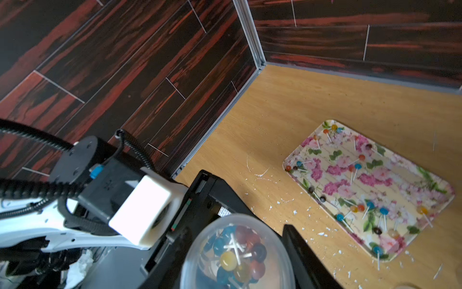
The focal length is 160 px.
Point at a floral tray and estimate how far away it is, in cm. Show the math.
Location: (425, 180)
Edge pixels: (333, 219), (396, 153)
Size in the image = sqrt((396 - 333)^2 + (219 - 153)^2) = 91 px
Real size ≈ 21.7 cm
Distance = focal length * real size / size in the image = 160 * 21.7 / 91 = 38.2 cm
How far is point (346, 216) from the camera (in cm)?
38.5
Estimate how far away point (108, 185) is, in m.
0.099
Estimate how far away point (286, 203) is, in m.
0.460
